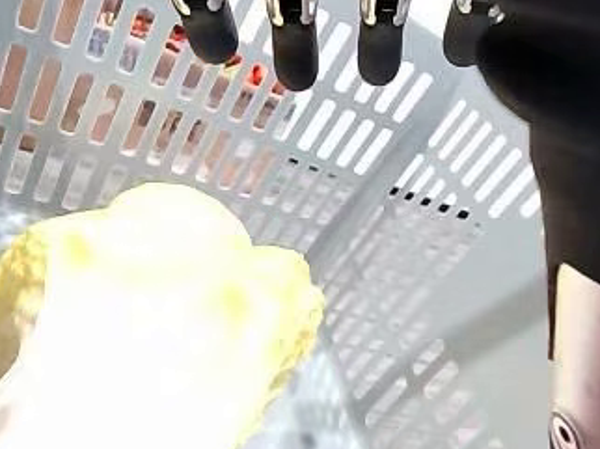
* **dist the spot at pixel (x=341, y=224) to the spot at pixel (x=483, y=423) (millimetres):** 160
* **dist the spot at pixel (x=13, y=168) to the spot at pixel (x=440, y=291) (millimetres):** 234
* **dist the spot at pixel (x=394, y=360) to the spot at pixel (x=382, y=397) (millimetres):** 21
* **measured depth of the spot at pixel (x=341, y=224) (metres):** 0.373
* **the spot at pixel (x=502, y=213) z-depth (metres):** 0.284
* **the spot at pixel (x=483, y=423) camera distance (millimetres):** 254
